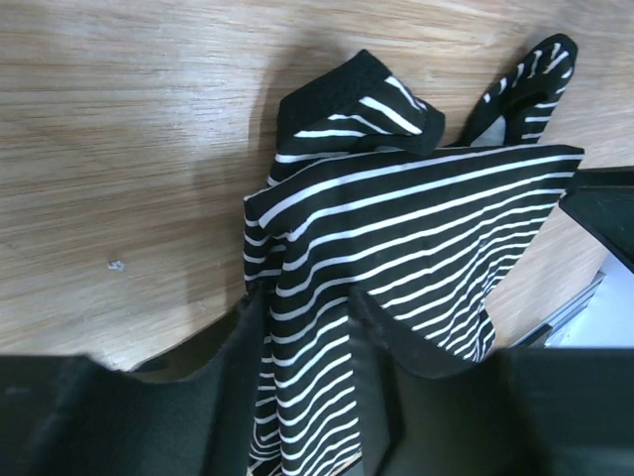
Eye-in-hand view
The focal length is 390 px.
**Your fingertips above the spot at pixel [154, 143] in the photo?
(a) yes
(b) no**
b

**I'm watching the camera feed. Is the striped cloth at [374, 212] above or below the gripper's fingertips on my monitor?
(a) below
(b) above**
b

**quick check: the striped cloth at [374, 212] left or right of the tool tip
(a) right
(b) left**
a

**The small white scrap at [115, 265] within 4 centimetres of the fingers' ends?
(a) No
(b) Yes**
a

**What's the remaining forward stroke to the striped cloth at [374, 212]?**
16 millimetres

